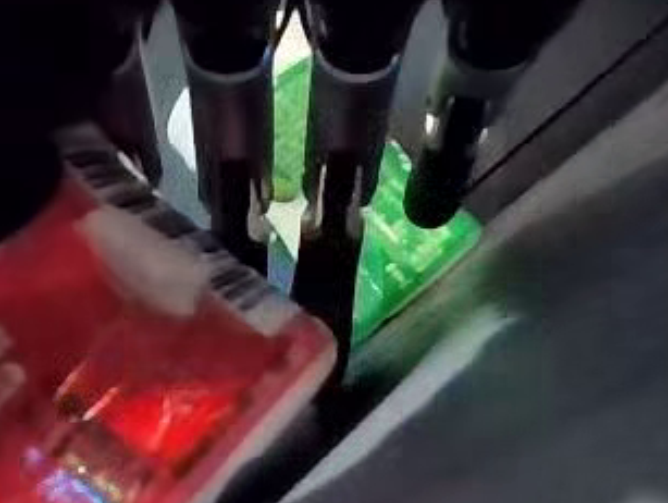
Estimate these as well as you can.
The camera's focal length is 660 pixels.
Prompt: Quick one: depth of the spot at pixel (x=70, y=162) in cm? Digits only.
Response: 10.8

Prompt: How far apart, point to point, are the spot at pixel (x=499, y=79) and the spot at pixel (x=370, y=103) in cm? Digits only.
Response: 2.3

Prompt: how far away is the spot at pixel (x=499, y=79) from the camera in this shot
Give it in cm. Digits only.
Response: 12.9

